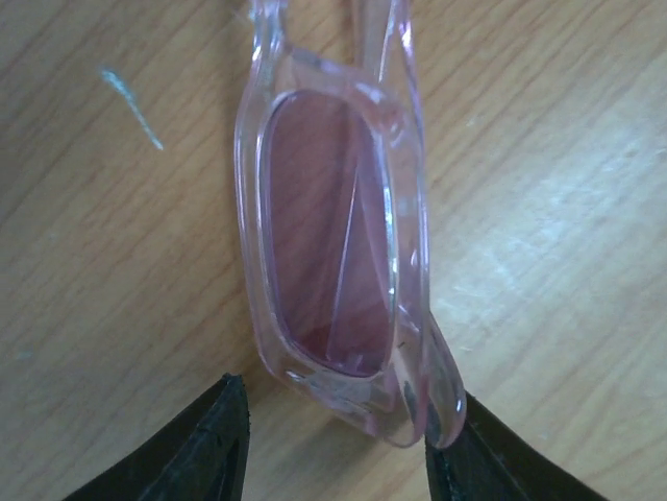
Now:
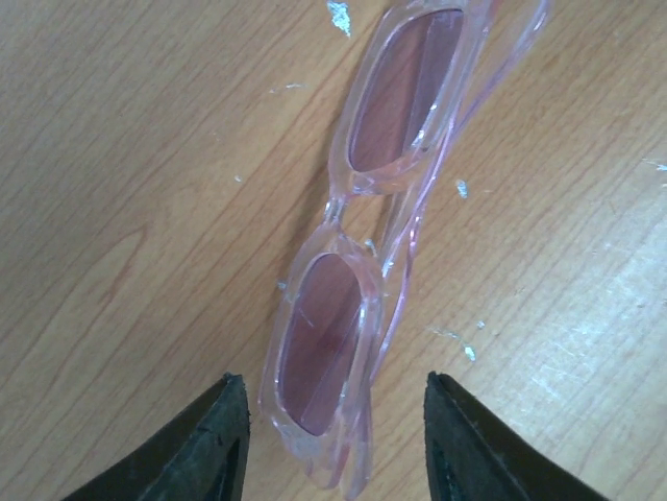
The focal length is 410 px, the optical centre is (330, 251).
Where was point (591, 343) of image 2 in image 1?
[558, 203]
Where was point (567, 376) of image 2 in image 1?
[520, 245]
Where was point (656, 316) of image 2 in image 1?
[645, 171]
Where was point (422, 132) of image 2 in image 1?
out of view
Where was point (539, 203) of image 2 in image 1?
out of view
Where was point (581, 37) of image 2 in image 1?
out of view
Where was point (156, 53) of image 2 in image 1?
out of view
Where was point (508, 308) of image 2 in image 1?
[455, 142]
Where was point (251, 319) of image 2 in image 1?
[58, 130]
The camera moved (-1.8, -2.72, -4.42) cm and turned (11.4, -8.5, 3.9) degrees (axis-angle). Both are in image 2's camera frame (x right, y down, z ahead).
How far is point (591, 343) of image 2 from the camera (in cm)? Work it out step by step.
Same point in image 1: (558, 203)
Lens distortion: small
Without the rotation = (558, 203) rotated by (-11.4, 8.5, -3.9) degrees = (642, 265)
Shift in y = 265 - 343 = -78 px
Pixels from centre = 265 - 251 = 14 px
Depth = (focal length · move down - pixels from centre · move ahead) / shift = (410 · (-2.72) - 14 · (-4.42)) / (-78) = (-1115.2 - (-61.88)) / (-78) = -1053.32 / (-78) = 13.5 cm
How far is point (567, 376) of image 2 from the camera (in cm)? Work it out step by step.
Same point in image 1: (520, 245)
Lens distortion: small
Without the rotation = (520, 245) rotated by (-11.4, 8.5, -3.9) degrees = (606, 314)
Shift in y = 314 - 376 = -62 px
Pixels from centre = 314 - 251 = 63 px
Depth = (focal length · move down - pixels from centre · move ahead) / shift = (410 · (-2.72) - 63 · (-4.42)) / (-62) = (-1115.2 - (-278.46)) / (-62) = -836.74 / (-62) = 13.5 cm
